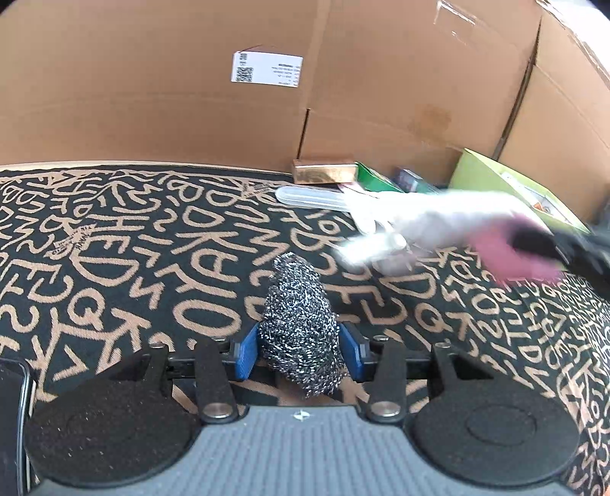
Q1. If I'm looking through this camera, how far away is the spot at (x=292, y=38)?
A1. 25.5 centimetres.

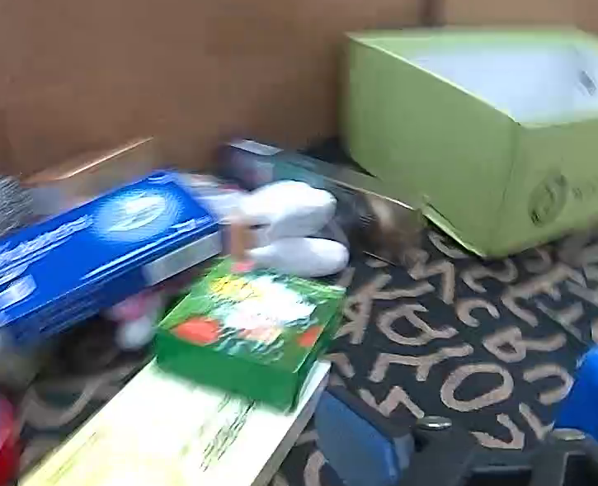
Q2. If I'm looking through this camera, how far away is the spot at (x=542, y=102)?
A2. 53.3 centimetres.

